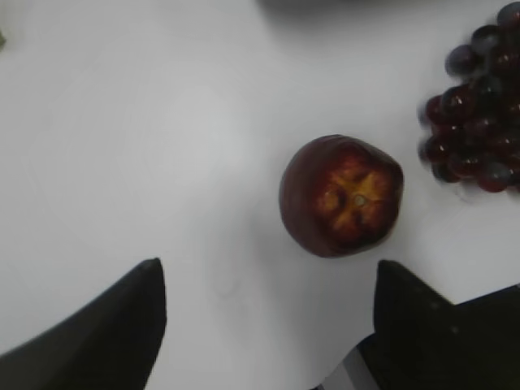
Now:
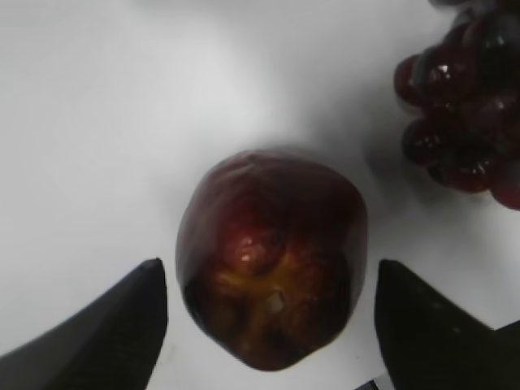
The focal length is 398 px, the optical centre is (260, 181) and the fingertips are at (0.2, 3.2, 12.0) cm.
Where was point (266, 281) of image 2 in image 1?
[357, 187]
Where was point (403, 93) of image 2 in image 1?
[430, 115]
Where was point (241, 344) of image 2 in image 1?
[337, 222]
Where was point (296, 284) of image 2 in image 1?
[374, 190]
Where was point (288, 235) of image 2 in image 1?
[373, 162]
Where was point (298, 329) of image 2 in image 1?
[372, 215]
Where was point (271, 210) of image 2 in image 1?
[363, 150]
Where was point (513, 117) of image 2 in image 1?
[492, 134]
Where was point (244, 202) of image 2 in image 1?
[346, 145]
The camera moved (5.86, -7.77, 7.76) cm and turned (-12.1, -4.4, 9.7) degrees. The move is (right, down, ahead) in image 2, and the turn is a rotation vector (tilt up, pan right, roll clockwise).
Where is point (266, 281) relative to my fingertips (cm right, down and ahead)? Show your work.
Same point in image 1: (357, 187)
Lens distortion: small
Without the rotation = (357, 187) rotated by (12.1, 4.4, -9.7) degrees = (385, 81)
Parallax in y = 81 - 281 = -200 px
Pixels from centre = 81 - 181 = -100 px
Depth = (focal length * move down - pixels from centre * move ahead) / parallax = (398 * (-7.77) - (-100) * 7.76) / (-200) = (-3092.46 - (-776)) / (-200) = -2316.46 / (-200) = 11.6 cm
Right of the camera = (x - centre x) * depth / focal length = (266 - 260) * 11.6 / 398 = 0.2 cm
Down from the camera = (y - centre y) * depth / focal length = (281 - 181) * 11.6 / 398 = 2.9 cm
Offset = (right, down, depth) - fingertips = (0.2, 2.9, 11.6) - (0.2, 3.2, 12.0) = (0.0, -0.3, -0.4) cm
If I closed now, would that point be between the fingertips? yes
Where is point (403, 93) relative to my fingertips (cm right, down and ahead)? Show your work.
Same point in image 1: (430, 115)
Lens distortion: small
Without the rotation = (430, 115) rotated by (12.1, 4.4, -9.7) degrees = (458, -14)
Parallax in y = -14 - 93 = -107 px
Pixels from centre = -14 - 181 = -195 px
Depth = (focal length * move down - pixels from centre * move ahead) / parallax = (398 * (-7.77) - (-195) * 7.76) / (-107) = (-3092.46 - (-1513.2)) / (-107) = -1579.26 / (-107) = 14.8 cm
Right of the camera = (x - centre x) * depth / focal length = (403 - 260) * 14.8 / 398 = 5.3 cm
Down from the camera = (y - centre y) * depth / focal length = (93 - 181) * 14.8 / 398 = -3.3 cm
Offset = (right, down, depth) - fingertips = (5.3, -3.3, 14.8) - (0.2, 3.2, 12.0) = (5.1, -6.5, 2.8) cm
If I closed now, would that point be between the fingertips? no
